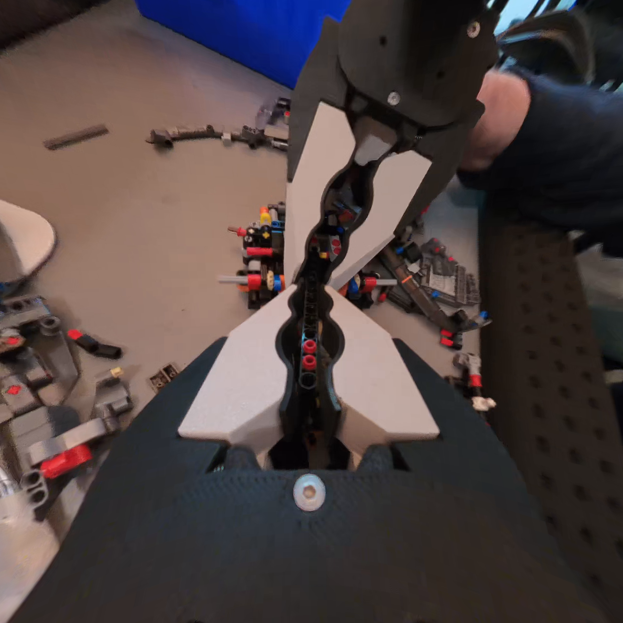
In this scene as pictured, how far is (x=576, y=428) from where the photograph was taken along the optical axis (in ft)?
0.60

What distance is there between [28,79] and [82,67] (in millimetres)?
49

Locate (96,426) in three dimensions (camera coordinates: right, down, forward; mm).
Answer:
(-104, 55, 126)

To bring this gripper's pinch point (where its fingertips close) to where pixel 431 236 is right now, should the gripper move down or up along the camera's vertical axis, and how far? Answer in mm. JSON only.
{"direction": "up", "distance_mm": 59}

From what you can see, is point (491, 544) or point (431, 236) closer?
point (491, 544)

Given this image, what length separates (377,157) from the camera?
16.2 cm

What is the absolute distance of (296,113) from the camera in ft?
0.43

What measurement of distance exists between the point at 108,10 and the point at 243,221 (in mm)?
349

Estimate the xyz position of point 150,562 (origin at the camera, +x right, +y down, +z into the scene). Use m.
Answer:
(-0.025, 0.040, 0.041)

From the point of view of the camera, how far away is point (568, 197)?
235 mm

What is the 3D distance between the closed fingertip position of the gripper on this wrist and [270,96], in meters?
0.26

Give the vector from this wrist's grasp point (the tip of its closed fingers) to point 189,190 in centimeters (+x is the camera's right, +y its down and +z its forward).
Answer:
(-10.5, -8.9, 7.3)

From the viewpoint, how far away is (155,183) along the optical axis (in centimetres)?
22.1

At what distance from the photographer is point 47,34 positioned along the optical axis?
27.3cm

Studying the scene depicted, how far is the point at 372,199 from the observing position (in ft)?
0.47

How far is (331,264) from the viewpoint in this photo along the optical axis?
6.33 inches

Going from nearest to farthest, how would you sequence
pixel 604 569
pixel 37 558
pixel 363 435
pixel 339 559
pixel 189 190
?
pixel 339 559 → pixel 363 435 → pixel 37 558 → pixel 604 569 → pixel 189 190

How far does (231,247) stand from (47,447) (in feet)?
0.51

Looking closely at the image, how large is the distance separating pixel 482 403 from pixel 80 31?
534 millimetres

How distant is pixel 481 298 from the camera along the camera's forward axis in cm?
24.1

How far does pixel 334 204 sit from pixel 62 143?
0.23 meters

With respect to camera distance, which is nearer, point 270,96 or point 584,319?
point 584,319

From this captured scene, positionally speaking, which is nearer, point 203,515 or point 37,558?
point 203,515

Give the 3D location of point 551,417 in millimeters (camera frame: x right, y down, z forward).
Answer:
(166, 73, 181)

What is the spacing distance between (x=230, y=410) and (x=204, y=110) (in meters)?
0.32

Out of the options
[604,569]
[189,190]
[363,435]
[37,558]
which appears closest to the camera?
[363,435]

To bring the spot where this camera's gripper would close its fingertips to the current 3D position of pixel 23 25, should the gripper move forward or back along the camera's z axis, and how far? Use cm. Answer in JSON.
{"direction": "forward", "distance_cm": 10.8}
